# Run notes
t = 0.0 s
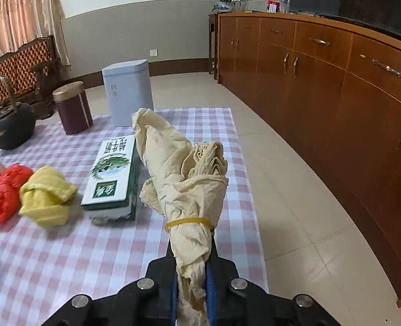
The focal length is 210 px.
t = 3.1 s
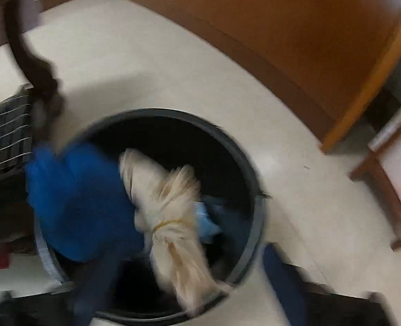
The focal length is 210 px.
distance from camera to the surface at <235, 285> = 15.7cm.
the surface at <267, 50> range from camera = 58.6cm.
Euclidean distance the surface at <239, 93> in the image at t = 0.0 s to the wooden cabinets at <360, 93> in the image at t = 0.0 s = 119.0cm.
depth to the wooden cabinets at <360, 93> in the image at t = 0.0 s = 62.4cm.
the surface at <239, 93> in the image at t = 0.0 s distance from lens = 173.7cm.
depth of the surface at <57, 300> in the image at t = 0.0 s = 13.9cm.
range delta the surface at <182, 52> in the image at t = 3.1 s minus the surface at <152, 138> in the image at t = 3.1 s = 49.6cm.
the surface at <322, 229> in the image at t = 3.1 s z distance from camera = 44.1cm.
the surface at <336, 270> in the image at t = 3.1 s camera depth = 38.6cm.
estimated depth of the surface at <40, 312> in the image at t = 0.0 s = 12.3cm.
